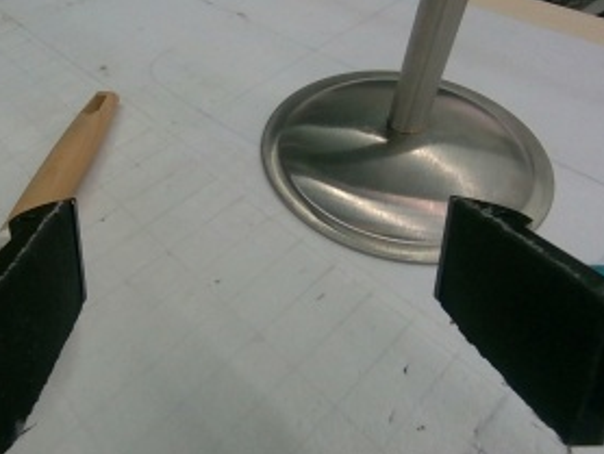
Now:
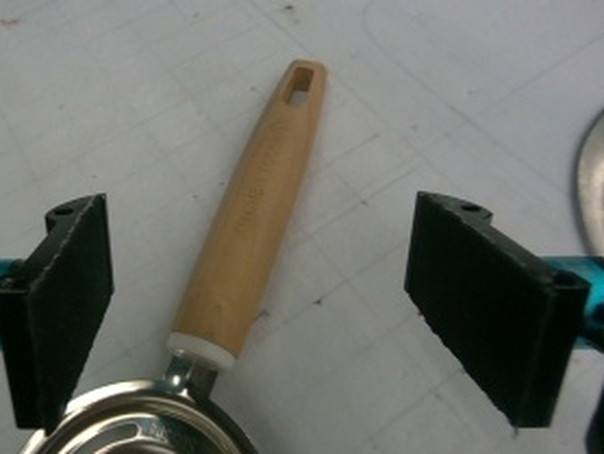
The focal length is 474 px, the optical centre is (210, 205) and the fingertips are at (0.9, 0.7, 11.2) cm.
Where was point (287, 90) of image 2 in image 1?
[89, 107]
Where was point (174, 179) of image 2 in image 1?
[17, 168]
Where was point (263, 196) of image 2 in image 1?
[63, 160]
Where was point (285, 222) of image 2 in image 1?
[79, 175]
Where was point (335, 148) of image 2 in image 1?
[122, 139]
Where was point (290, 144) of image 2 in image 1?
[82, 135]
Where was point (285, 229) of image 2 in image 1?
[80, 179]
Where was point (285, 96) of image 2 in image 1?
[86, 110]
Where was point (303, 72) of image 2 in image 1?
[100, 98]
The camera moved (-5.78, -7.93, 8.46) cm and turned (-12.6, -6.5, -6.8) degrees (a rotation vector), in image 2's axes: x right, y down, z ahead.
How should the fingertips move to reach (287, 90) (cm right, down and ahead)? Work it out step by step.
Same point in image 1: (89, 107)
Lens distortion: small
Corrected for the turn = (89, 107) rotated by (12.6, 6.5, 6.8) degrees = (157, -17)
Parallax in x = 157 − 287 = -130 px
Pixels from centre = 157 − 210 = -53 px
Depth = (focal length × move right − pixels from centre × move ahead) ÷ parallax = (474 × (-5.78) − (-53) × 8.46) ÷ (-130) = (-2739.72 − (-448.38)) ÷ (-130) = -2291.34 ÷ (-130) = 17.6 cm
Right of the camera = (x − centre x) × depth ÷ focal length = (287 − 210) × 17.6 ÷ 474 = 2.9 cm
Down from the camera = (y − centre y) × depth ÷ focal length = (90 − 205) × 17.6 ÷ 474 = -4.3 cm
Offset = (right, down, depth) − fingertips = (2.9, -4.3, 17.6) − (0.9, 0.7, 11.2) = (2.0, -5.0, 6.4) cm
Between the fingers? no
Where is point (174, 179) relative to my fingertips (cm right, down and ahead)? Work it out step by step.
Same point in image 1: (17, 168)
Lens distortion: small
Corrected for the turn = (17, 168) rotated by (12.6, 6.5, 6.8) degrees = (82, 43)
Parallax in y = 43 − 179 = -136 px
Pixels from centre = 43 − 205 = -162 px
Depth = (focal length × move down − pixels from centre × move ahead) ÷ parallax = (474 × (-7.93) − (-162) × 8.46) ÷ (-136) = (-3758.82 − (-1370.52)) ÷ (-136) = -2388.3 ÷ (-136) = 17.6 cm
Right of the camera = (x − centre x) × depth ÷ focal length = (174 − 210) × 17.6 ÷ 474 = -1.3 cm
Down from the camera = (y − centre y) × depth ÷ focal length = (179 − 205) × 17.6 ÷ 474 = -1.0 cm
Offset = (right, down, depth) − fingertips = (-1.3, -1.0, 17.6) − (0.9, 0.7, 11.2) = (-2.2, -1.7, 6.4) cm
Between the fingers? no
